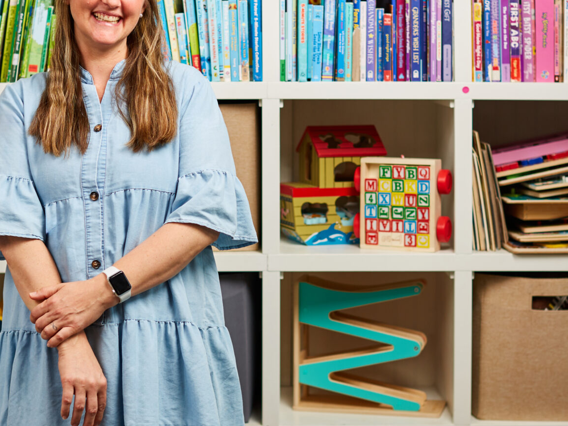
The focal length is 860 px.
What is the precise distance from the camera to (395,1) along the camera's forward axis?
213 cm

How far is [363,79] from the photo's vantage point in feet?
7.07

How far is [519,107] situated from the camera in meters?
2.47

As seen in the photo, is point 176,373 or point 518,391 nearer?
point 176,373

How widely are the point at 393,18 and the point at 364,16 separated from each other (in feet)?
0.23

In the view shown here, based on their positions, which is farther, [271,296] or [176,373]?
[271,296]

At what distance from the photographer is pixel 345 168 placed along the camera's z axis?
7.41ft

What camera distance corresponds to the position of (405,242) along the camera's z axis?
2195 mm

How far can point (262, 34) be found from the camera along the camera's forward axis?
209 centimetres

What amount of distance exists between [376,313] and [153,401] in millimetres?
1213

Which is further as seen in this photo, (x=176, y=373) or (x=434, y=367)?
(x=434, y=367)

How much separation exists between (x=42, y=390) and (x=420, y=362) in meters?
1.38

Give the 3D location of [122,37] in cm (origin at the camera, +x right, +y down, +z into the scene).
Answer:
(-27, -30, 145)

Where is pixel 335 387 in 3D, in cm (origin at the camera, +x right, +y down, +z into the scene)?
(13, 45, 226)

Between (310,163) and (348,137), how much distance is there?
12 cm

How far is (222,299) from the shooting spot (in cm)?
208

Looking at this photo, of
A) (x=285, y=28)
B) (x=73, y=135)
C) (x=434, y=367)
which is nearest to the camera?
(x=73, y=135)

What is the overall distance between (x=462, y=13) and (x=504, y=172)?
411 mm

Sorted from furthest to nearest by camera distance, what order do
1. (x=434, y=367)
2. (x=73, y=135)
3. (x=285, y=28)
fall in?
1. (x=434, y=367)
2. (x=285, y=28)
3. (x=73, y=135)

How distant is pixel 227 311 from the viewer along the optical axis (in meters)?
2.13

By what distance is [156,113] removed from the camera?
1.40 metres

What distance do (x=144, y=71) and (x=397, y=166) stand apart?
908mm

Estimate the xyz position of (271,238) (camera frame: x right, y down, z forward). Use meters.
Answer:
(-0.03, 0.06, 2.13)
